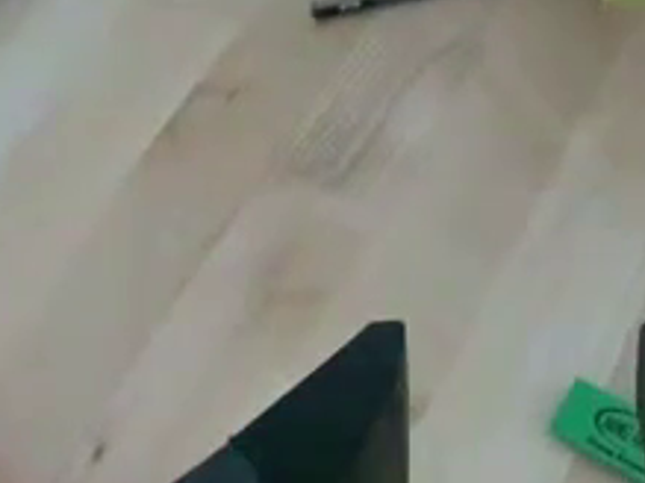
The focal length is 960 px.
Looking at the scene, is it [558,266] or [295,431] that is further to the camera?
[558,266]

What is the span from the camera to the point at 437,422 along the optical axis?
293 mm

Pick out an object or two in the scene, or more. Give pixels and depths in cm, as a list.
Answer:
- green eraser [605, 434]: 27.5 cm

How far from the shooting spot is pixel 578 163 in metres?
0.325

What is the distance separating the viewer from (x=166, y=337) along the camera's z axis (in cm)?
32.6

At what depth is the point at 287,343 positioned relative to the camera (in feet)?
1.038

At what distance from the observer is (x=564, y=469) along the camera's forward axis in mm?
279

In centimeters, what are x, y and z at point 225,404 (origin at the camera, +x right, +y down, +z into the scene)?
(-3.0, 5.1, 31.1)

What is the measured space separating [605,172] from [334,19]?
12.6cm

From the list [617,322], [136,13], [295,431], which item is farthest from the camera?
[136,13]

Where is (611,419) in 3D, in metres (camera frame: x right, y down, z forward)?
(0.086, 0.053, 0.276)

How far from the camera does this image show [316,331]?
31.6cm

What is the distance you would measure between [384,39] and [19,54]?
149 mm

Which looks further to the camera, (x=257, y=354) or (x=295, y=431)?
(x=257, y=354)

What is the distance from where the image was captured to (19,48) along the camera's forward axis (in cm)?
40.1

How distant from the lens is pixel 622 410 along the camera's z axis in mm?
277

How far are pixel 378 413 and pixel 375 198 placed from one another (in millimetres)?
253

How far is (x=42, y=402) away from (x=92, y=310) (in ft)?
0.110
